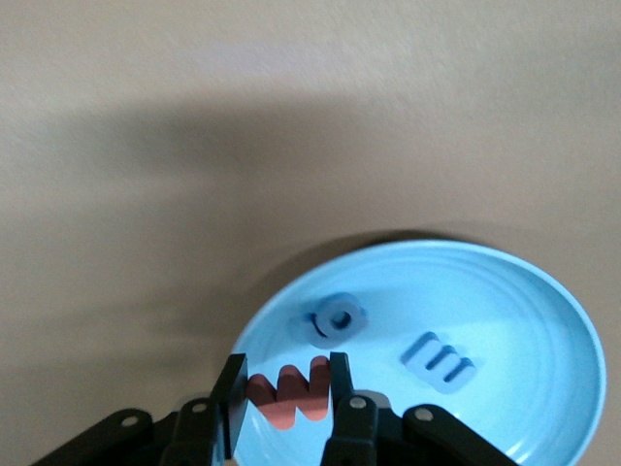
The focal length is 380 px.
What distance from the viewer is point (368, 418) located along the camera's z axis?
108mm

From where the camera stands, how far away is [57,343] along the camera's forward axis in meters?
0.210

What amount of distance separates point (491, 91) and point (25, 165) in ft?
0.714

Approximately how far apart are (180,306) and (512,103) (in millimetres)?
191

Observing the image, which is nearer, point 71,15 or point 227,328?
point 71,15

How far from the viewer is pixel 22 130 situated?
17.1 cm

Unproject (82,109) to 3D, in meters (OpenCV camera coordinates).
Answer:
(-0.104, -0.057, 0.168)

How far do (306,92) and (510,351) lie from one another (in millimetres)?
172

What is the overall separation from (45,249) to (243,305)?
0.105 meters

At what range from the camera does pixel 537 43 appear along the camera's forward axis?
0.518 ft

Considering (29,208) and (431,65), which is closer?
(431,65)

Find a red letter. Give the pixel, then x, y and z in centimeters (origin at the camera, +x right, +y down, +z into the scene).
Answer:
[289,406], at (-0.9, 6.6, 14.4)

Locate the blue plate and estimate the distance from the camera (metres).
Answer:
[523,321], 0.195 metres

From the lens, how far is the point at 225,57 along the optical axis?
0.527 feet

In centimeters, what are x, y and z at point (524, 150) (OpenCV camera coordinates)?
(9.8, -3.9, 17.3)

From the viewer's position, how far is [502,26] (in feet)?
0.511

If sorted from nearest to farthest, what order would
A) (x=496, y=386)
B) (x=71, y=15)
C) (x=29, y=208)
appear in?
(x=71, y=15), (x=29, y=208), (x=496, y=386)

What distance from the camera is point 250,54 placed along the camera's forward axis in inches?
6.31

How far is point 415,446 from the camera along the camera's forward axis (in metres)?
0.102
